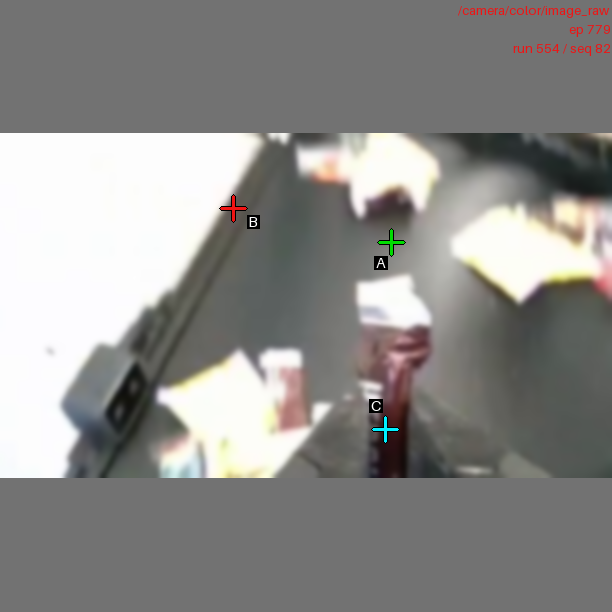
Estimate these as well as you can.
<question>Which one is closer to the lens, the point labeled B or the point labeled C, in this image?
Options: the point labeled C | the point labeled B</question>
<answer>the point labeled C</answer>
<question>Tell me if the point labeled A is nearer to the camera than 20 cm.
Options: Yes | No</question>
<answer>No</answer>
